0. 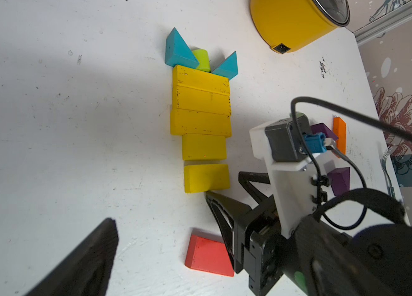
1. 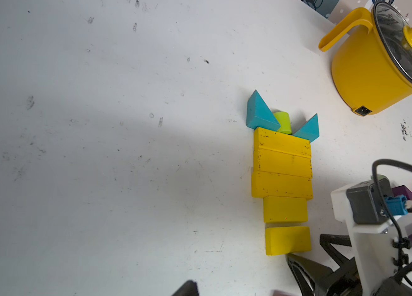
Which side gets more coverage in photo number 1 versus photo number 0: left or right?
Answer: left
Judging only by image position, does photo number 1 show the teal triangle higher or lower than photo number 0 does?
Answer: lower
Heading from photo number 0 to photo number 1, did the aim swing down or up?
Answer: up
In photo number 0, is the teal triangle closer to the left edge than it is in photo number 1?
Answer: yes
